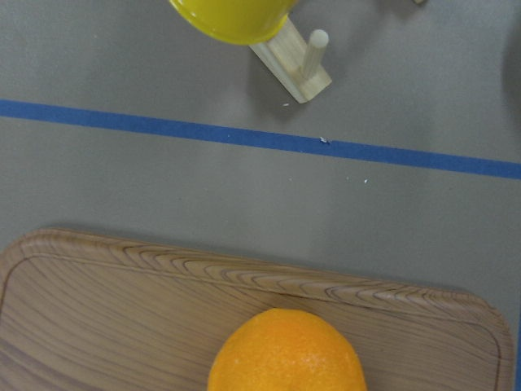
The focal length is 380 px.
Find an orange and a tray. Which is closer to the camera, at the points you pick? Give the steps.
Orange: pixel (285, 349), depth ≈ 16.1 cm
Tray: pixel (103, 313), depth ≈ 20.6 cm
Depths: 16.1 < 20.6
Answer: orange
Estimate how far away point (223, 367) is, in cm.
16.7
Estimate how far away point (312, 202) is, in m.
0.23
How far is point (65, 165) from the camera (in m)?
0.23
